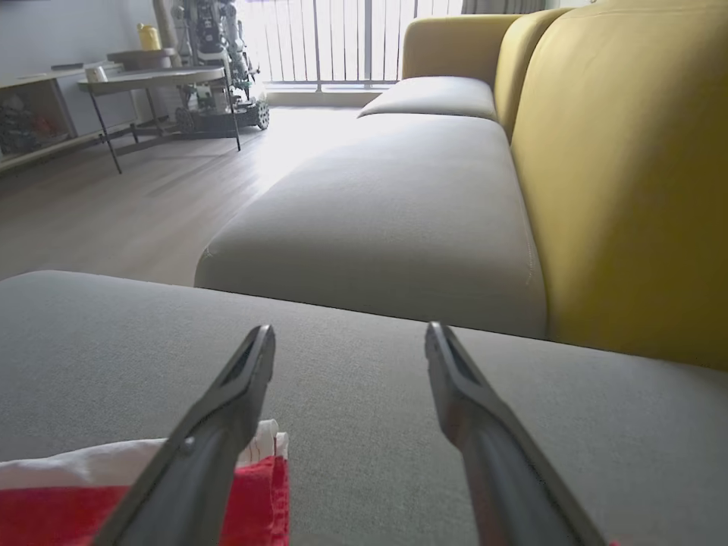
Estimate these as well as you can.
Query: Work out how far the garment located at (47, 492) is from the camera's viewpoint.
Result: Around 21.7 centimetres.
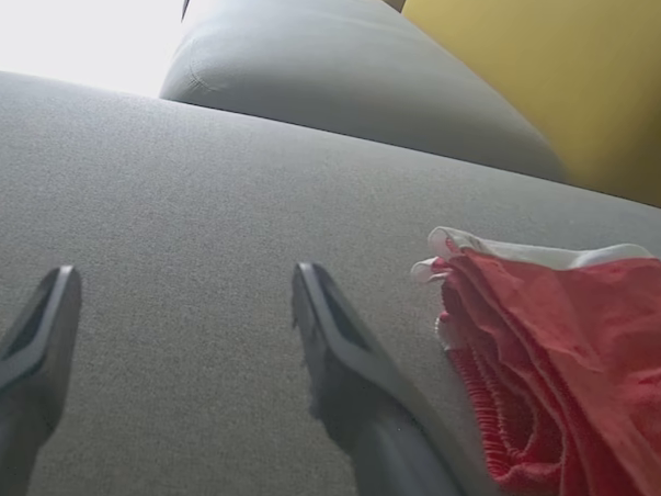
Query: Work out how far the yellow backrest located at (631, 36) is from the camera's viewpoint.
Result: Around 77.6 centimetres.
